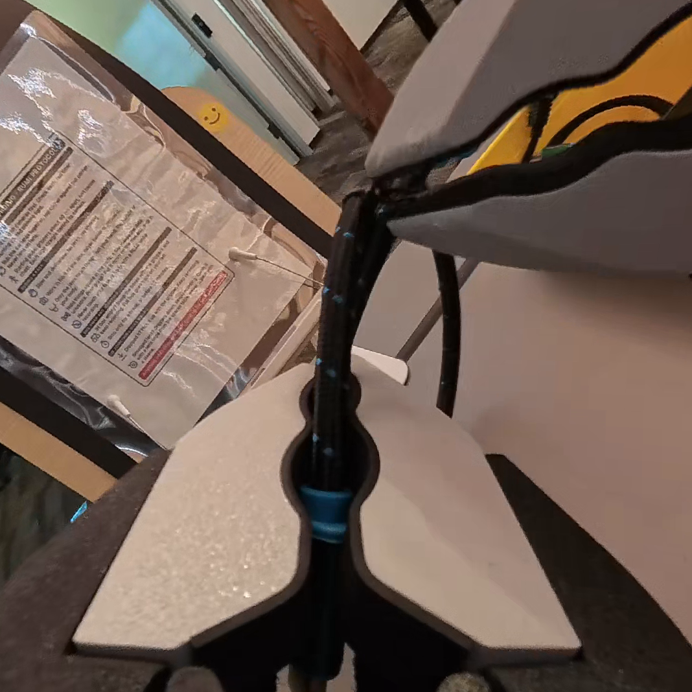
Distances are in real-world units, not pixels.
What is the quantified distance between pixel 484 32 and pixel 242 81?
447.1 centimetres

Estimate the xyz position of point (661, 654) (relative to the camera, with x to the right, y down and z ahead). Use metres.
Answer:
(0.038, 0.038, 0.061)

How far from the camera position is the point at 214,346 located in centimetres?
46.0

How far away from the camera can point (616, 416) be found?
0.371m

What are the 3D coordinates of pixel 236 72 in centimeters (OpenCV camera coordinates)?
(-80.9, -194.7, 403.7)

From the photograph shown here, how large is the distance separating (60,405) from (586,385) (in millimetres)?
424

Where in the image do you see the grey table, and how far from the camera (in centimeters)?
(656, 385), 36.8 centimeters

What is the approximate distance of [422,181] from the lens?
0.107m

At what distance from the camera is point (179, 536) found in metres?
0.075

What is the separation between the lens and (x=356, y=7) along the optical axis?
499.5 cm

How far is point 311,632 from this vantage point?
3.78 inches

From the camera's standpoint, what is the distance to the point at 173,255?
18.05 inches

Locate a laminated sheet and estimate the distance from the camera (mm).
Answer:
(91, 250), 440 mm

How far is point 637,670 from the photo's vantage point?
59mm
